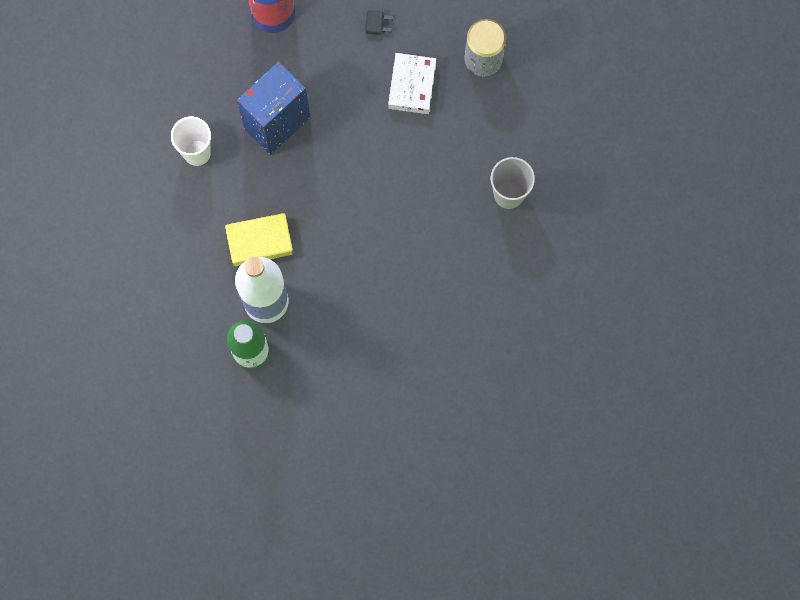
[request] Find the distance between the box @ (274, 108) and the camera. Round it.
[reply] 11 feet
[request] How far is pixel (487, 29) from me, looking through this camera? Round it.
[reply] 11 feet
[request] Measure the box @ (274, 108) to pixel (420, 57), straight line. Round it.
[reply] 1 foot
